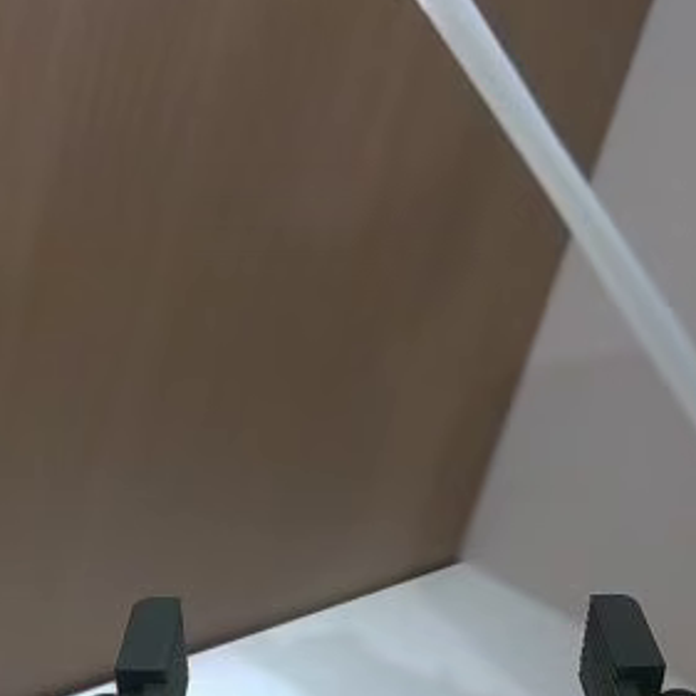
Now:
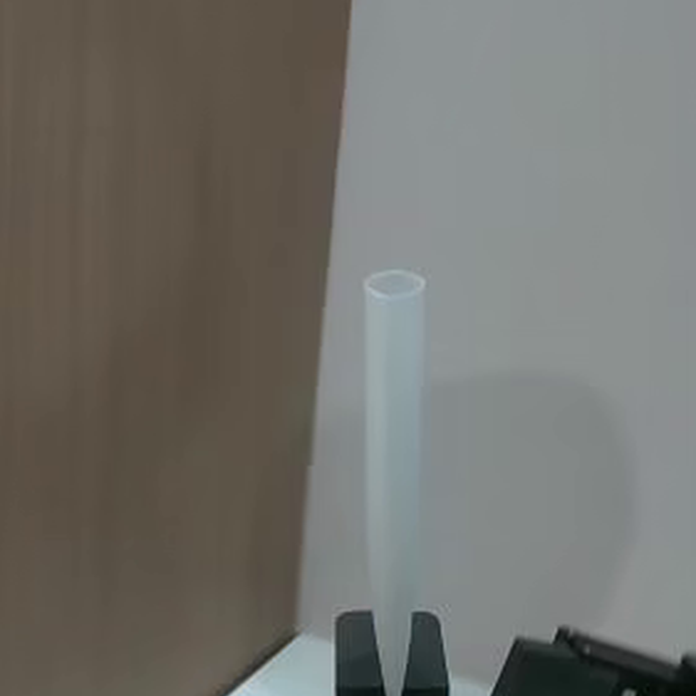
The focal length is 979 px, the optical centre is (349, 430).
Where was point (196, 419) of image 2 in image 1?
[429, 307]
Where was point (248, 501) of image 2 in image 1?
[453, 407]
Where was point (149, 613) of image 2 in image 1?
[342, 473]
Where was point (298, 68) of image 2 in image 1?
[603, 3]
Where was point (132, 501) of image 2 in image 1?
[356, 360]
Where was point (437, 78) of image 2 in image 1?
out of view
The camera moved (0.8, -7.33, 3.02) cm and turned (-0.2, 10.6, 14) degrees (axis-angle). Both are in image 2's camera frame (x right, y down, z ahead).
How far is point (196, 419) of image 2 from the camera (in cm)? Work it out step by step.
Same point in image 1: (429, 307)
Lens distortion: small
With the camera's turn undone = (429, 307) rotated by (0.2, -10.6, -14) degrees = (216, 309)
Shift in y = 309 - 419 = -110 px
Pixels from centre = 309 - 430 = -121 px
Depth = (focal length · move down - pixels from centre · move ahead) / shift = (979 · (-7.33) - (-121) · 3.02) / (-110) = (-7176.07 - (-365.42)) / (-110) = -6810.65 / (-110) = 61.9 cm
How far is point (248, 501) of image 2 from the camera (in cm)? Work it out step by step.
Same point in image 1: (453, 407)
Lens distortion: small
With the camera's turn undone = (453, 407) rotated by (0.2, -10.6, -14) degrees = (264, 401)
Shift in y = 401 - 501 = -100 px
Pixels from centre = 401 - 430 = -29 px
Depth = (focal length · move down - pixels from centre · move ahead) / shift = (979 · (-7.33) - (-29) · 3.02) / (-100) = (-7176.07 - (-87.58)) / (-100) = -7088.49 / (-100) = 70.9 cm
